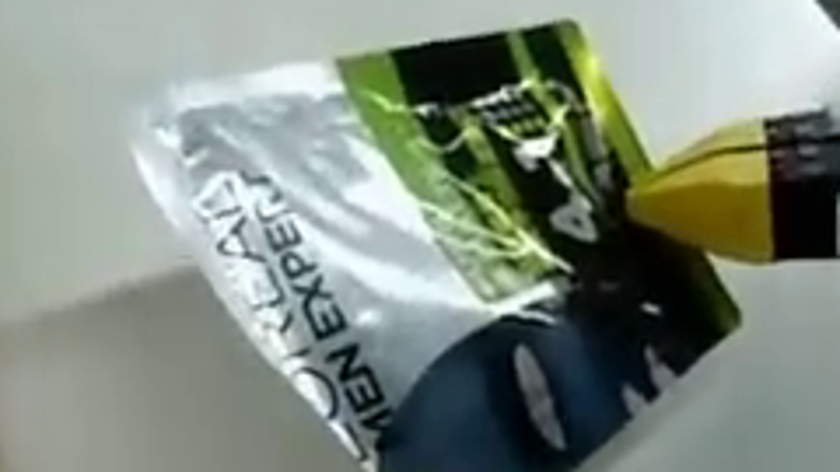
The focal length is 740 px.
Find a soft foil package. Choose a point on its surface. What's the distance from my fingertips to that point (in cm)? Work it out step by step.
Where the fingertips would meet: at (348, 460), depth ≈ 12.4 cm
Soft foil package: at (407, 218), depth ≈ 17.4 cm
Forward = object depth − fingertip depth = 17.4 − 12.4 = 5.0 cm
Right of the fingertips ≈ 1.3 cm
Down from the fingertips ≈ -4.0 cm
Distance = √(forward² + right² + down²) = √(5.0² + 1.3² + (-4.0)²) = 6.5 cm
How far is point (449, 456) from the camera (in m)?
0.146
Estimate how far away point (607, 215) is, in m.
0.211
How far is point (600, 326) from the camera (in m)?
0.187
